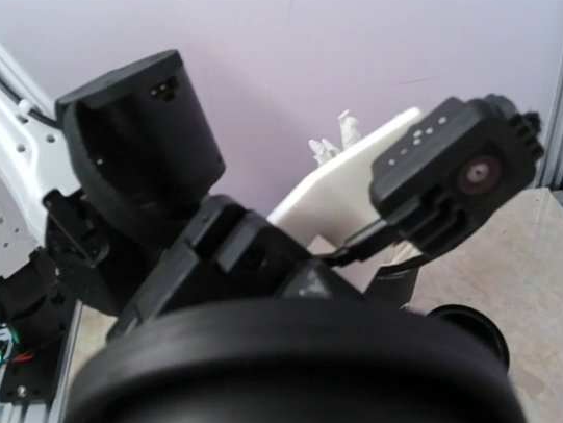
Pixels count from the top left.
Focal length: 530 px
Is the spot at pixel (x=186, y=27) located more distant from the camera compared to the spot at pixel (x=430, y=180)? yes
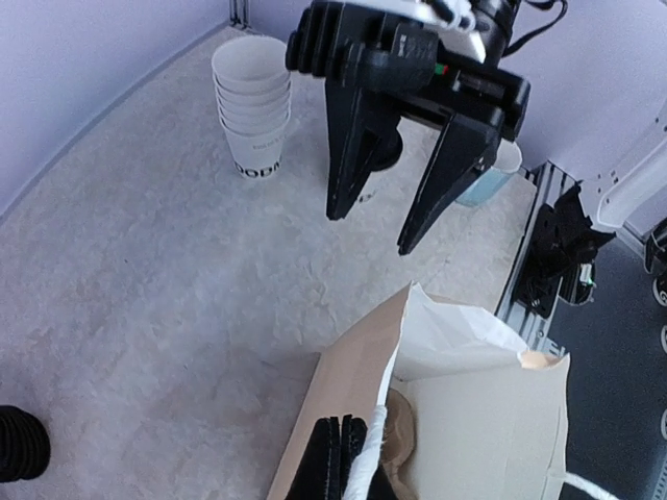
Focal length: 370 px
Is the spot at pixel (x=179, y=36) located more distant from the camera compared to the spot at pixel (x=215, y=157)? yes
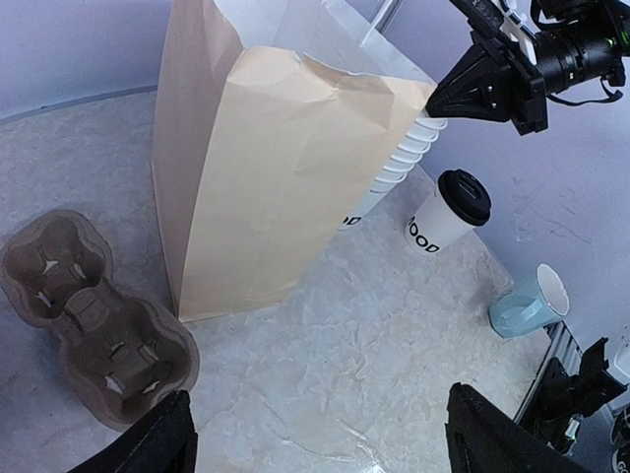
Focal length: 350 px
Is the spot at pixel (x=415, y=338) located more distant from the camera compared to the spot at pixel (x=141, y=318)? yes
